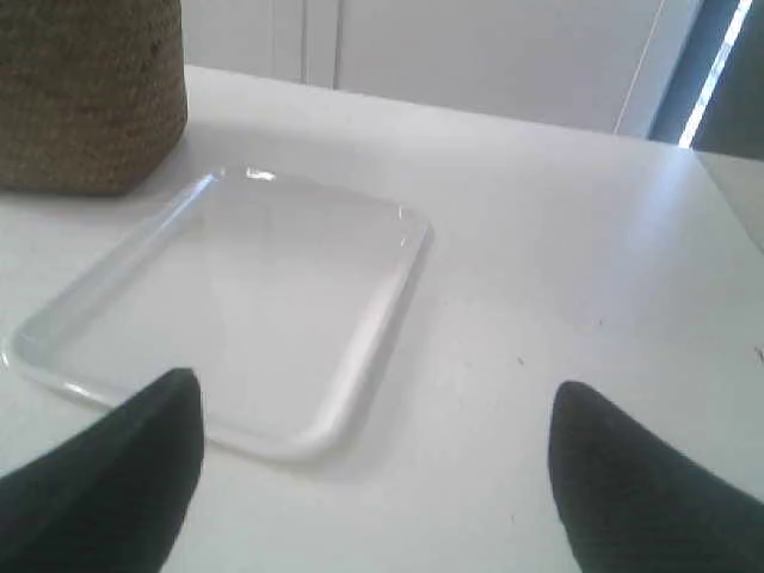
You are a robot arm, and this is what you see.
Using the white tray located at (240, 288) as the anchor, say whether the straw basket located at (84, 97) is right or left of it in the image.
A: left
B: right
A: left
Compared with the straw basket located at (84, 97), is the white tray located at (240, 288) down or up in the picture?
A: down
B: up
A: down
